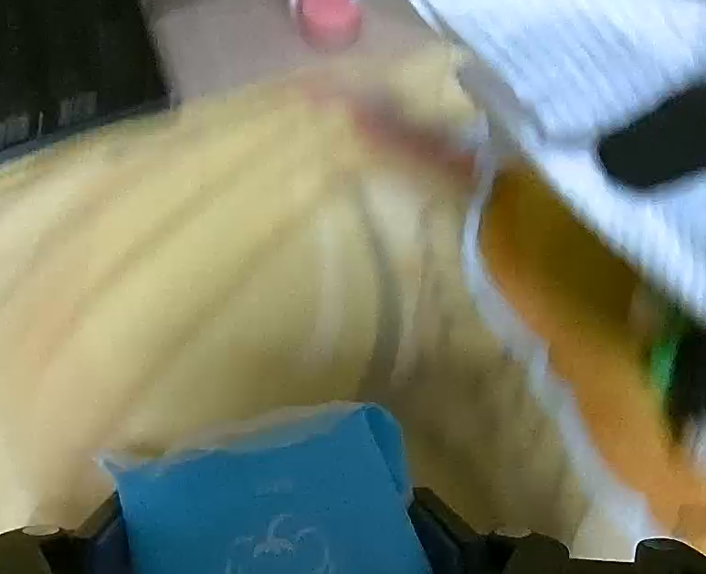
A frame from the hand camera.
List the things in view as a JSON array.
["blue pack", "yellow cloth", "white striped material", "orange material with a white edge", "pink round object", "black object", "gripper"]
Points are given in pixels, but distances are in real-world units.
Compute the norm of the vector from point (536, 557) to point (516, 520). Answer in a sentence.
The vector from point (536, 557) to point (516, 520) has a length of 74 mm.
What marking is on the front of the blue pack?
It has a pale line drawing with curved outlines.
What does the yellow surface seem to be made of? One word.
Fabric
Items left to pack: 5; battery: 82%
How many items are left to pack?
There are 5 items left to pack.
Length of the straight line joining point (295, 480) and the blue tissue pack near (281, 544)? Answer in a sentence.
The estimated distance from the blue tissue pack near (281, 544) to point (295, 480) is 12 mm.
